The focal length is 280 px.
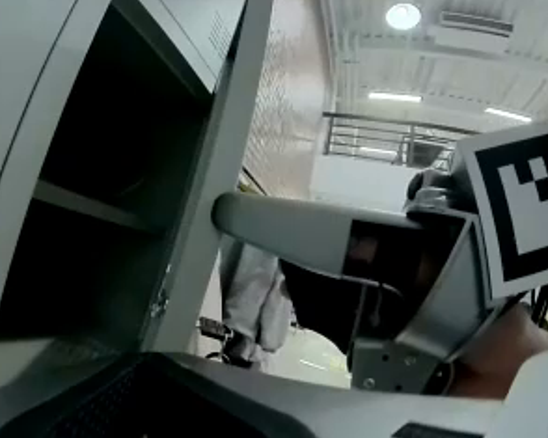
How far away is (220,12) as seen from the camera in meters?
0.394

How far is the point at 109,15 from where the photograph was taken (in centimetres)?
22.6

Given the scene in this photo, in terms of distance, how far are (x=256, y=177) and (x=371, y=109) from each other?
6.210 m

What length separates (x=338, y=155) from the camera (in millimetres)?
5315

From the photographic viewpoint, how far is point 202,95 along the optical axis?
1.322 ft

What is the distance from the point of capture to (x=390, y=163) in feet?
16.897

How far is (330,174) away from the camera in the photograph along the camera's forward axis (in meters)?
5.275

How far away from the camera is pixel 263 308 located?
3.691ft

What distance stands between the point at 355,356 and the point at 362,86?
8.039 meters

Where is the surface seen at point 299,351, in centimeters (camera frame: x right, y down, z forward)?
(49.0, 204.8, 445.4)

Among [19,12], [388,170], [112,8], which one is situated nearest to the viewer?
[19,12]

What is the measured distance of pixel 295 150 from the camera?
131.60 inches

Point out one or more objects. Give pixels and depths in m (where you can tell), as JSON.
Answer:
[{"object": "locker door", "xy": [228, 168]}, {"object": "shelf", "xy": [84, 204], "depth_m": 0.262}]

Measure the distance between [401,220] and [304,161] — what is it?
4151 mm

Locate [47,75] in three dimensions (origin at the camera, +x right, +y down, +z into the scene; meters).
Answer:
(-0.157, -0.112, 0.146)

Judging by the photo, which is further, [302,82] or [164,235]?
[302,82]

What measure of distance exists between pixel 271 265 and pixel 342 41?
627.1cm

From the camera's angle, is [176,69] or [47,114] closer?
[47,114]
